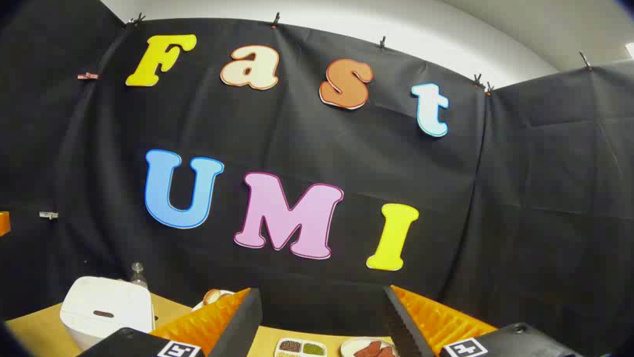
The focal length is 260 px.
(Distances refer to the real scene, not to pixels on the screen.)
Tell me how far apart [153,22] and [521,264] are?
6.508 ft

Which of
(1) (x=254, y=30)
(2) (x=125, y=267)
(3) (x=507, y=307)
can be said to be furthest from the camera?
(1) (x=254, y=30)

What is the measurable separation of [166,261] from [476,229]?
1302 millimetres

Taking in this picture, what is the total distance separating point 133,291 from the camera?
0.47 metres

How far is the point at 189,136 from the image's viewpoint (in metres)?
0.85

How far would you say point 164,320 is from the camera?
1.916 feet

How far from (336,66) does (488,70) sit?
107.7 centimetres

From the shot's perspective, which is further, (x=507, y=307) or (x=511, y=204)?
(x=511, y=204)

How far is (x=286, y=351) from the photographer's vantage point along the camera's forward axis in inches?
22.91

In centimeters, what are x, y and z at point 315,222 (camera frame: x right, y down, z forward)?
(-0.7, 17.7, 87.7)

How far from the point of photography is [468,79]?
1.04m

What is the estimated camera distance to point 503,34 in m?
1.26

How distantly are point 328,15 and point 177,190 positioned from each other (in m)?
1.21

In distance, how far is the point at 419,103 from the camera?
0.97 metres

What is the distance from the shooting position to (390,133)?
94.1cm

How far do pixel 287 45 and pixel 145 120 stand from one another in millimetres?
694

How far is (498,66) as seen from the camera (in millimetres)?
1211

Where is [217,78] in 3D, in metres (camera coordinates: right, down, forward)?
(-0.403, -0.460, 0.878)

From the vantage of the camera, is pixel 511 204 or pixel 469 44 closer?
pixel 511 204

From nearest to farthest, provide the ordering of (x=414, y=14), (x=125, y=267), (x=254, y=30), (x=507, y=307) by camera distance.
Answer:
(x=507, y=307), (x=125, y=267), (x=254, y=30), (x=414, y=14)

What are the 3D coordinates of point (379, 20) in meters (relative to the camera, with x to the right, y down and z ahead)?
(0.348, -1.012, 1.108)

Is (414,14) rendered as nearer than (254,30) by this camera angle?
No

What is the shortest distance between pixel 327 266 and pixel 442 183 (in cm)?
60.3
